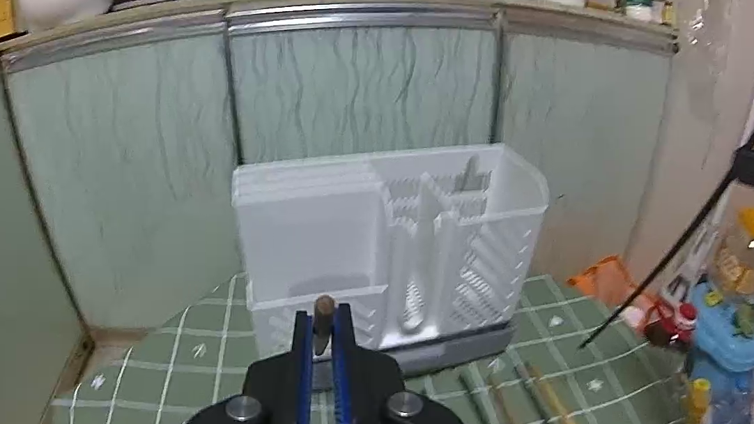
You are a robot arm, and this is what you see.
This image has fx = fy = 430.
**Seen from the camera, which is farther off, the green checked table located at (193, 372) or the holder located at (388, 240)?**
the green checked table

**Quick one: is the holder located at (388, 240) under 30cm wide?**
yes

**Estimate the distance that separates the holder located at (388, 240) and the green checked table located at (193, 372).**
9.0in

